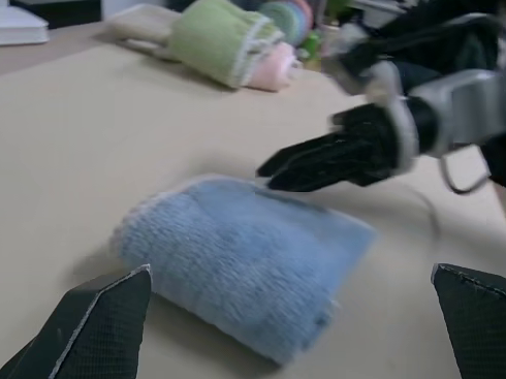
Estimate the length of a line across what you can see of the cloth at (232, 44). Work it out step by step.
True size: about 12.5 cm
Opposite edges: (180, 18), (262, 59)
Size in pixels = sqrt((262 - 180)^2 + (59 - 18)^2) = 92 px
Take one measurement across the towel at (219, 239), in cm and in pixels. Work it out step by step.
True size: about 11.8 cm
Opposite edges: (145, 201), (333, 299)
Size in pixels = sqrt((333 - 145)^2 + (299 - 201)^2) = 212 px
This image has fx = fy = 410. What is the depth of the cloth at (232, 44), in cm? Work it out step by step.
Distance = focal length * true size / size in pixels = 410 * 12.5 / 92 = 55.7 cm
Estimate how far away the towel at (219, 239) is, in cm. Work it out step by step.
Distance = focal length * true size / size in pixels = 410 * 11.8 / 212 = 22.8 cm
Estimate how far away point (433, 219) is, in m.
0.390
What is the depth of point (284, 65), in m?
0.605
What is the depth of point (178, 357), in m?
0.211
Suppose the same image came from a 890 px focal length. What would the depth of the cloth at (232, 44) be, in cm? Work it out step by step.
Distance = focal length * true size / size in pixels = 890 * 12.5 / 92 = 120.9 cm
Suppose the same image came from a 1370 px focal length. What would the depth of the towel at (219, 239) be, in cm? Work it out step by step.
Distance = focal length * true size / size in pixels = 1370 * 11.8 / 212 = 76.3 cm
